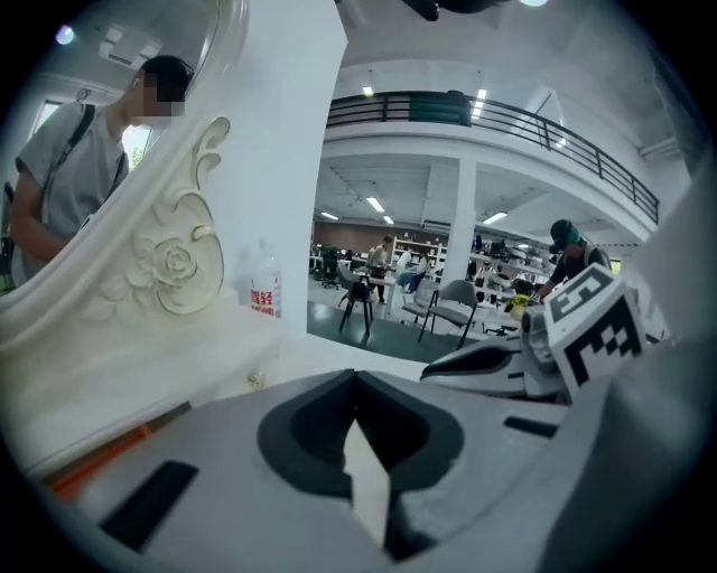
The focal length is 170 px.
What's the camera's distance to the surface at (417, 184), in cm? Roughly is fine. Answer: around 299 cm
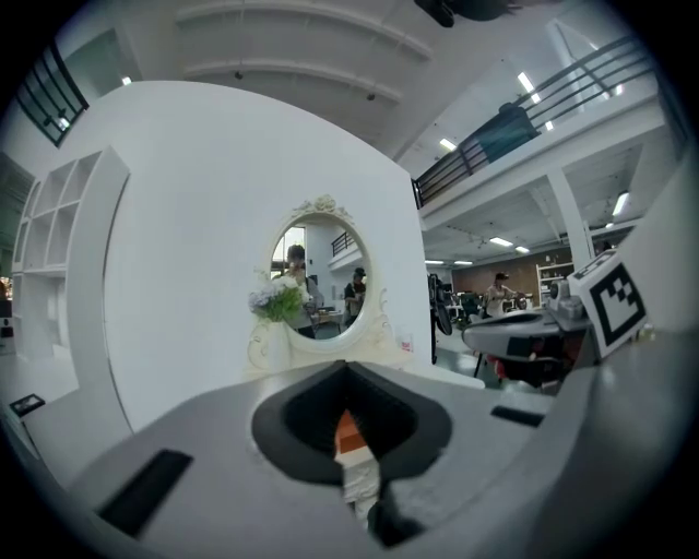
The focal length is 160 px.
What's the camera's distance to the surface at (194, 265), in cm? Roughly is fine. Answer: around 51 cm
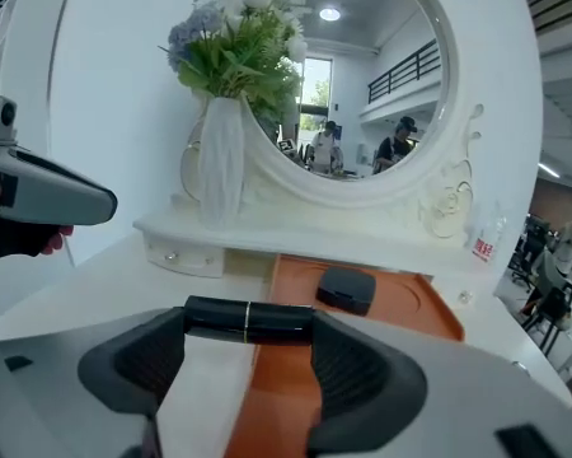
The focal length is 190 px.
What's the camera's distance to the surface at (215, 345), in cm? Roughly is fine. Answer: around 22 cm
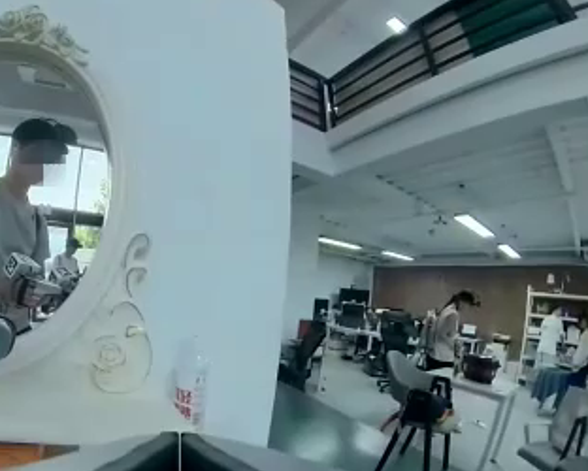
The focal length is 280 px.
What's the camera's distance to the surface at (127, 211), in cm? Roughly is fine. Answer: around 44 cm
